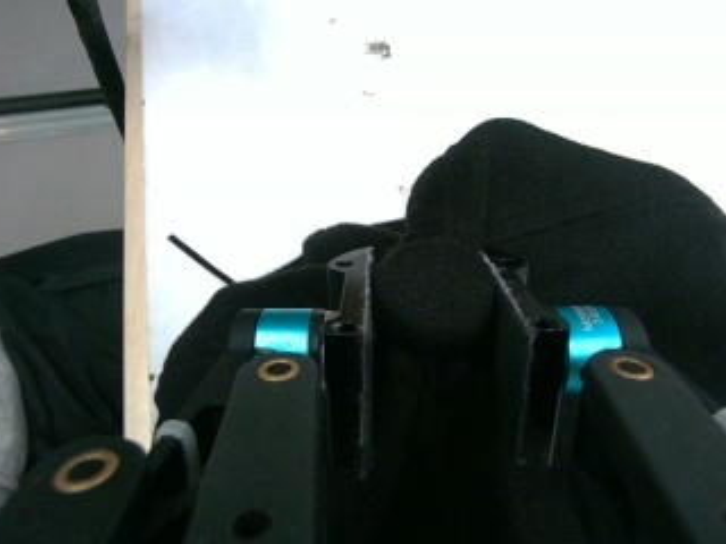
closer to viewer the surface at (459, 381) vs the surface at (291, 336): The surface at (291, 336)
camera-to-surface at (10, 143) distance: 123.3 cm
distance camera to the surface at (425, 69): 35.1 cm
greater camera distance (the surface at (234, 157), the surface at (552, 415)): The surface at (234, 157)
